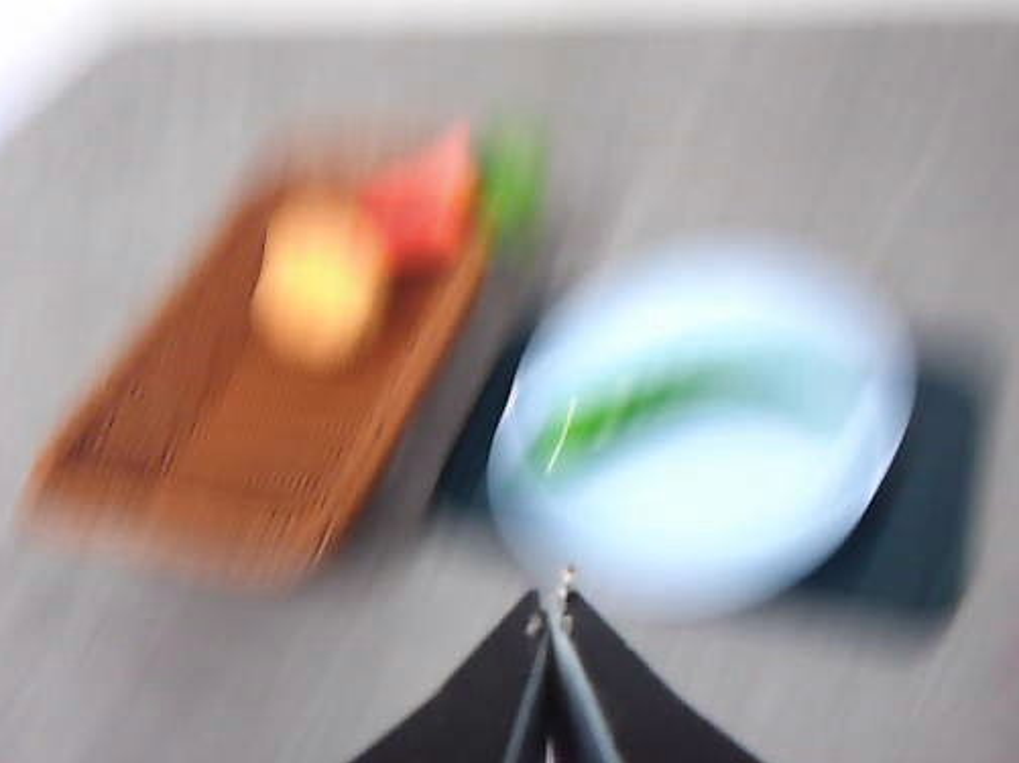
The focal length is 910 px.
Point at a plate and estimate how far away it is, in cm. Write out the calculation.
Pixel: (798, 503)
Edges: (526, 362), (875, 492)
Span in the image = sqrt((875 - 526)^2 + (492 - 362)^2) = 372 px
Physical span: about 18.9 cm
Depth = focal length * physical span / span in the image = 910 * 18.9 / 372 = 46.2 cm
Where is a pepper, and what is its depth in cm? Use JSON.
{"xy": [637, 412], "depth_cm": 48.4}
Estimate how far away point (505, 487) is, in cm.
48.2
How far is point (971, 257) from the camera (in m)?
0.523
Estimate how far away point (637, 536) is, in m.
0.444
